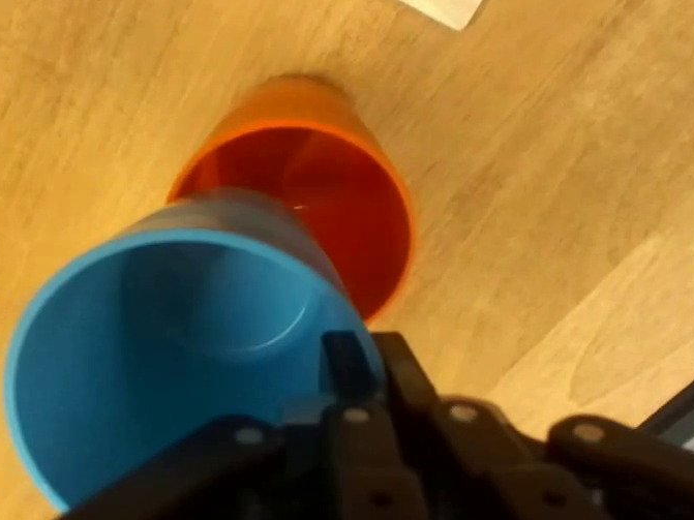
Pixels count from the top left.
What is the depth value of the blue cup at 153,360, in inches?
about 8.4 in

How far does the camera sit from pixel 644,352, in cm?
about 35.4 cm

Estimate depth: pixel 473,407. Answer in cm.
about 13.3 cm

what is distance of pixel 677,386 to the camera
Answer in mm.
about 364 mm

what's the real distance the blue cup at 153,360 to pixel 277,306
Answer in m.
about 0.041 m

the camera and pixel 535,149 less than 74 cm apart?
yes

